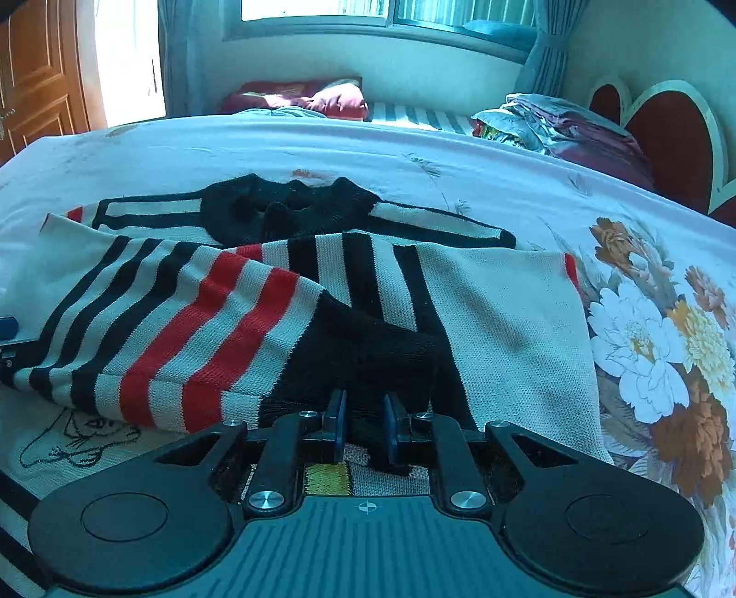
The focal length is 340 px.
1. I need to know if pixel 481,411 is closer than 10 cm to the camera. (yes/no)
No
2. I want to know how far pixel 540,302 is from pixel 147,443. Measure in centimeters. Number only.
26.0
3. Is pixel 181,148 less than 15 cm from the camera? (yes/no)
No
4. Say how far pixel 327,381 is from pixel 181,148. Measure in centimeters. Number only.
40.6
5. Tell me how far into the scene pixel 327,381 sits, measured from the camera. Measure in centimeters. Number only.
17.0
6. Pixel 540,302: how much farther than pixel 147,443 in centimeters? Number only.
7.6
